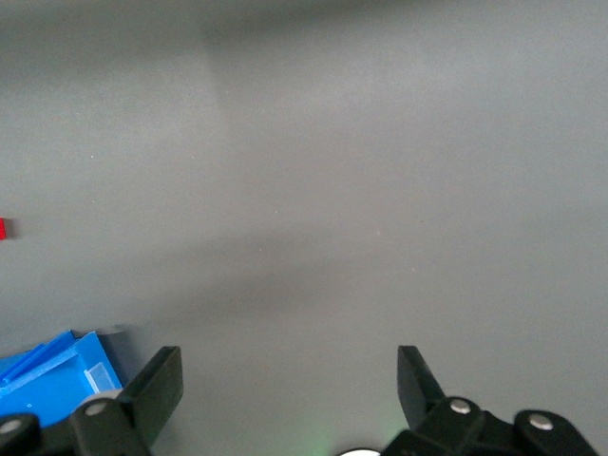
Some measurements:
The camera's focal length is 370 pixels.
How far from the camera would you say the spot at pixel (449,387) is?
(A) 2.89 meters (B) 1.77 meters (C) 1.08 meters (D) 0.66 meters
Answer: (D) 0.66 meters
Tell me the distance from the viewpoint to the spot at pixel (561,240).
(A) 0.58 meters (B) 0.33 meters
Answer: (A) 0.58 meters
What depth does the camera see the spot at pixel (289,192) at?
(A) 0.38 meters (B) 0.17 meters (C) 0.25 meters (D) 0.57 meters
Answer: (D) 0.57 meters
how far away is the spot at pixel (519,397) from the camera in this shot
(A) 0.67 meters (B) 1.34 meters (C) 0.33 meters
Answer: (A) 0.67 meters
